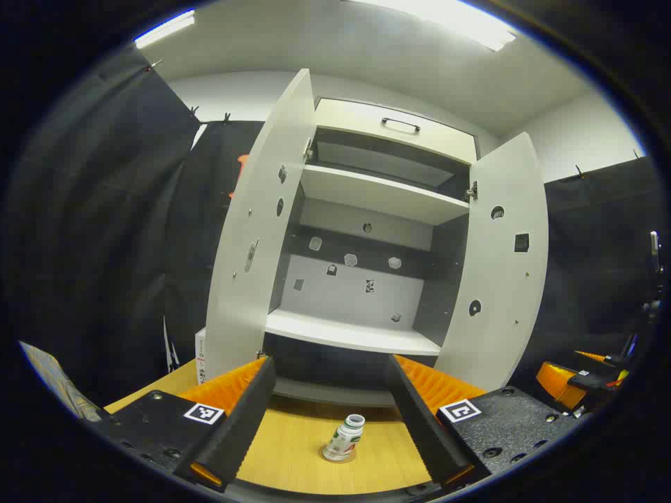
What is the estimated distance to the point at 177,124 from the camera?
730 mm

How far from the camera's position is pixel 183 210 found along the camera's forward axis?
0.86 metres

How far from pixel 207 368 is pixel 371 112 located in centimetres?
77.5

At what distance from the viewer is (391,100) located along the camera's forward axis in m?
1.36

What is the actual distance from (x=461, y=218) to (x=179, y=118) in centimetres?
134.4

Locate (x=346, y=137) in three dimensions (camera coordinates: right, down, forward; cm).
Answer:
(3.3, -38.1, 58.2)

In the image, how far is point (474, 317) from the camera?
39.7cm

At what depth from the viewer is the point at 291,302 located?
75.4cm

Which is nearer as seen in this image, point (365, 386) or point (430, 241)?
point (365, 386)

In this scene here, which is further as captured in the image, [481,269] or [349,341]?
[349,341]

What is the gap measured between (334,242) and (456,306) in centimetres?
46.4

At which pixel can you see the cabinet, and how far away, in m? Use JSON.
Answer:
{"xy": [368, 230], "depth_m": 0.789}

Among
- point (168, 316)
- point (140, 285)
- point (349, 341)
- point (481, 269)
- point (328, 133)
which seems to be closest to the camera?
point (481, 269)

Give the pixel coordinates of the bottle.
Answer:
(344, 439)

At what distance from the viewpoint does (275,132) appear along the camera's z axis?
28.3 cm

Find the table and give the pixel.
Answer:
(297, 454)

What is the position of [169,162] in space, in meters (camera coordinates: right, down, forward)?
(-0.772, -0.479, 0.751)

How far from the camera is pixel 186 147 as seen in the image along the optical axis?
84.6 centimetres

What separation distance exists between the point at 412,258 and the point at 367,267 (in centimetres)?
17.2

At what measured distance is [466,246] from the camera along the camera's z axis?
528 mm
